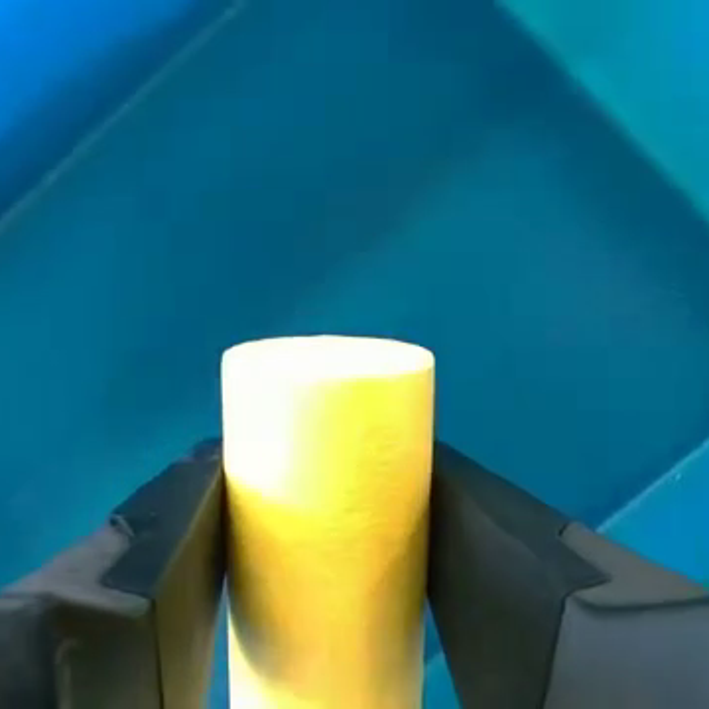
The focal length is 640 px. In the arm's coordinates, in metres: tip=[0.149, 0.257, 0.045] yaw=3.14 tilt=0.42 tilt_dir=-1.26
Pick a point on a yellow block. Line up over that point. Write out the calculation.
Yellow block: pixel (325, 426)
Spot straight below the gripper: (325, 471)
Error right in the picture ≈ 0.001 m
Error up in the picture ≈ 0.009 m
Picture right, in the arm's axes = (cos(yaw), sin(yaw)) = (cos(3.14), sin(3.14)) = (-1.000, 0.002)
Picture up, in the arm's axes = (-sin(yaw), cos(yaw)) = (-0.002, -1.000)
Move = error right · picture right + error up · picture up = 0.001 · (-1.000, 0.002) + 0.009 · (-0.002, -1.000) = (-0.001, -0.009) m
Goal = tip + move = (0.149, 0.257) + (-0.001, -0.009) = (0.148, 0.248) m
Distance to move = √((-0.001)² + (-0.009)²) = 0.009 m
Lined up already (within 0.02 m)? 0.009 < 0.02, so yes
